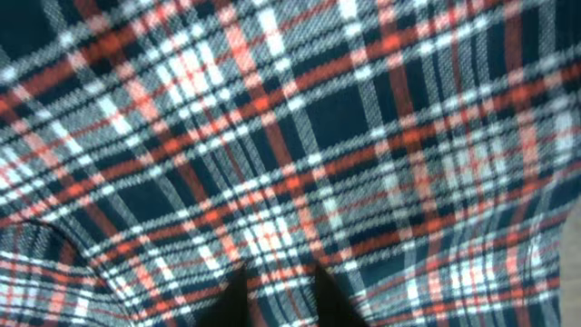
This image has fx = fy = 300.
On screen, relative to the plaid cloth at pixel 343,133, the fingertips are lower.
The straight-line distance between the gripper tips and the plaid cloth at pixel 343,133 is 2.1 in.
